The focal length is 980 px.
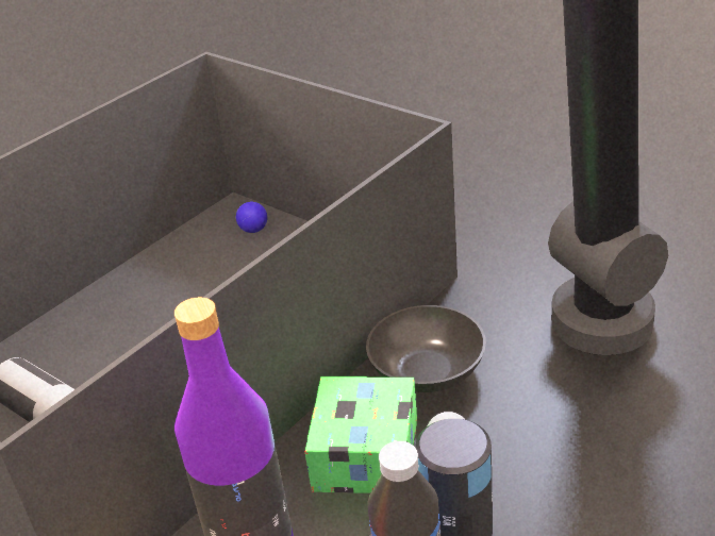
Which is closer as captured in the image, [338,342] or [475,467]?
[475,467]

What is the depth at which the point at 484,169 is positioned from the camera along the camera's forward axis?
4.731 ft

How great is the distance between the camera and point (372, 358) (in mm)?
1078

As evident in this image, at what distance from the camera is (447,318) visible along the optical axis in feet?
3.693

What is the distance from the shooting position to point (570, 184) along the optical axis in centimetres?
138.8

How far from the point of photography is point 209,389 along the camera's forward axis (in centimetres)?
76.1

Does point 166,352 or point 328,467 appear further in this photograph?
point 328,467

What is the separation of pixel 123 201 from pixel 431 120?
433 millimetres

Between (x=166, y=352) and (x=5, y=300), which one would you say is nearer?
(x=166, y=352)

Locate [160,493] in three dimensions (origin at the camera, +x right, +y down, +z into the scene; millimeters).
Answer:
(-182, 209, 915)

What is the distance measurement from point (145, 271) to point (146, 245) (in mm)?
57

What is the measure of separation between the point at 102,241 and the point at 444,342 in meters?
0.474

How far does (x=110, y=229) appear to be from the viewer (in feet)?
4.226

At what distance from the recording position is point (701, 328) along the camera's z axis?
111.5 centimetres

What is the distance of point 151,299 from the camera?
1.253m

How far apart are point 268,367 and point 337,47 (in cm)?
100.5

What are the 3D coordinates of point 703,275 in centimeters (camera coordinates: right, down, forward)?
(42.8, 1.0, 119.2)
